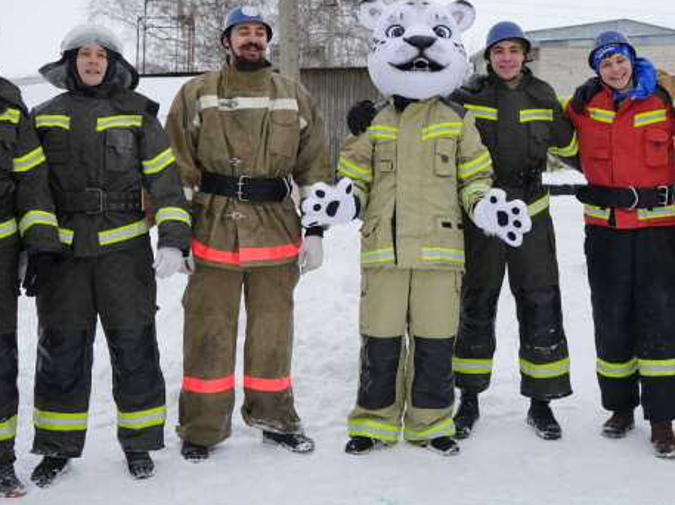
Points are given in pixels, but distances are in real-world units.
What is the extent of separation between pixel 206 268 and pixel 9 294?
2.79ft

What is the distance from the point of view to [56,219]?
11.5 ft

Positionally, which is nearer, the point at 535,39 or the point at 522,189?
the point at 522,189

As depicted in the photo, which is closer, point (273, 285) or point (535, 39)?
point (273, 285)

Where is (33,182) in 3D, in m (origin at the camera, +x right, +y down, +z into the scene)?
(-1.25, -0.29, 3.44)

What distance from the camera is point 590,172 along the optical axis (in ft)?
12.8

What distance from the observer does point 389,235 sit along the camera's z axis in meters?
3.72

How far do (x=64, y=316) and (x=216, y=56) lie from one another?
17.2m

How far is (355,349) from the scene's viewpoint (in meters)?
5.46

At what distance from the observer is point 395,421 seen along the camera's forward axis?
150 inches

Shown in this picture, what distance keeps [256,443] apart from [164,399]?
0.54 metres

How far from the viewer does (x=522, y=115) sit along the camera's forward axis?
397 centimetres

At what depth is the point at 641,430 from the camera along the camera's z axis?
159 inches

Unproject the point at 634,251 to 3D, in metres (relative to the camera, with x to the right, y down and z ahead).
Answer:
(1.42, 0.00, 3.79)

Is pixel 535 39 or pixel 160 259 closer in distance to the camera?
pixel 160 259

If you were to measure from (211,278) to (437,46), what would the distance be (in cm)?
151

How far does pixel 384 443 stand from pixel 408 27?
1966 millimetres

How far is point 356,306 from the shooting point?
20.9ft

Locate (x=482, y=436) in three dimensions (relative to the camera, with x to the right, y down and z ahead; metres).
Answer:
(0.72, 0.91, 3.99)

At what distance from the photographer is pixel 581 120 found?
395cm

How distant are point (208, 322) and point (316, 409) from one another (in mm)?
988
